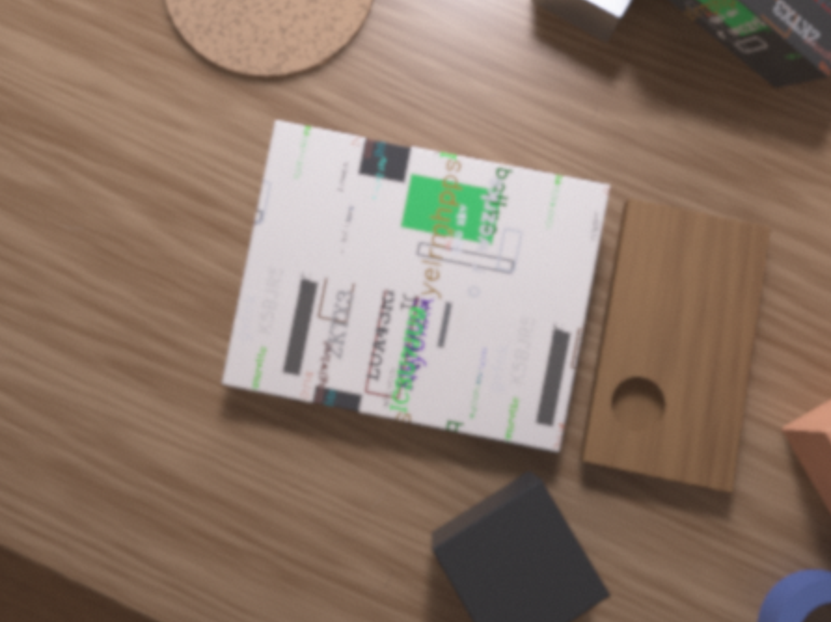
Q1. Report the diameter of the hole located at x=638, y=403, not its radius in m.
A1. 0.022

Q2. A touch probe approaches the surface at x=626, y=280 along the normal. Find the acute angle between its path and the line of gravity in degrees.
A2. 1

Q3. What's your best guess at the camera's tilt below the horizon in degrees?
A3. 84

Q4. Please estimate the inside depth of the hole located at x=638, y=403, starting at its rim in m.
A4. 0.008

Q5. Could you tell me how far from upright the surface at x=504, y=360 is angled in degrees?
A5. 81

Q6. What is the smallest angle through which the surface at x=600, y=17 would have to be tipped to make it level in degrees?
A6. 89

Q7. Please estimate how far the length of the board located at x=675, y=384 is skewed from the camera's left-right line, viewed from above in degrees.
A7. 78

